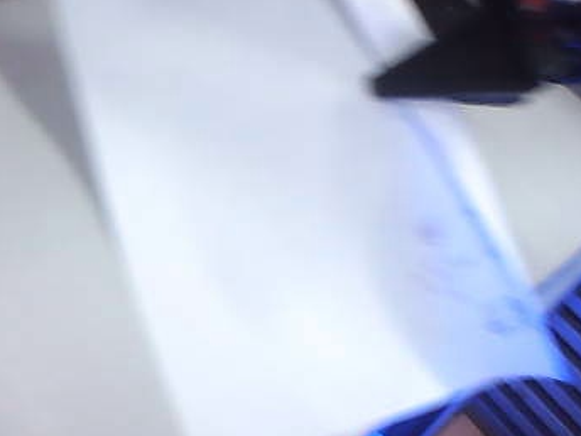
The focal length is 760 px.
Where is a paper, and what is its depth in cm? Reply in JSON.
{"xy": [262, 208], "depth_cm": 37.7}
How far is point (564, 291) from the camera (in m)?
1.12
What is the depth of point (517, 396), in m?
1.21
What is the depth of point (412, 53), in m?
0.36
